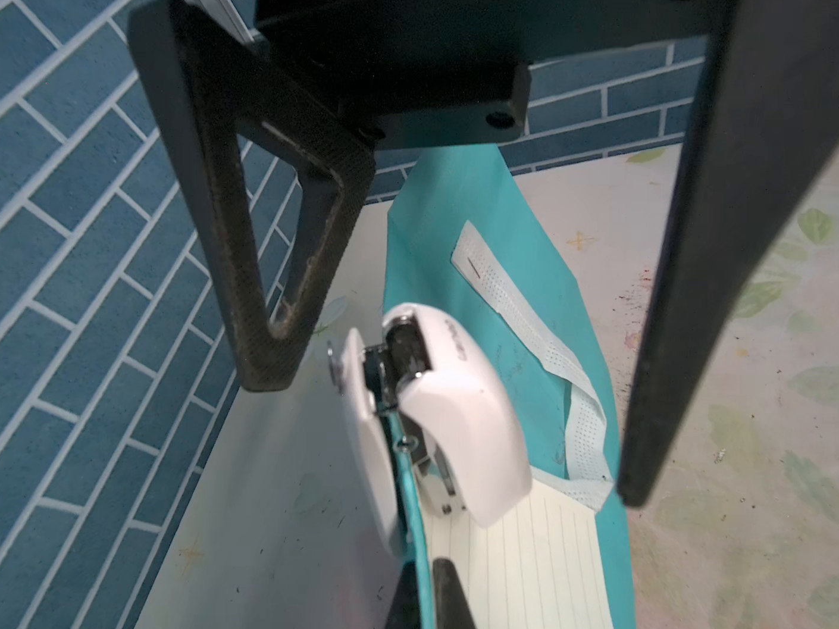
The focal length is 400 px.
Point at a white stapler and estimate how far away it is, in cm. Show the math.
Position in the image: (426, 378)
Endpoints: (351, 445), (507, 395)
Size in the image = sqrt((507 - 351)^2 + (445 - 395)^2) = 164 px
Physical size ≈ 3.6 cm
Depth = focal length * physical size / size in the image = 400 * 3.6 / 164 = 8.8 cm
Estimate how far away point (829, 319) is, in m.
0.298
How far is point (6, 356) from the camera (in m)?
0.306
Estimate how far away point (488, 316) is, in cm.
20.1
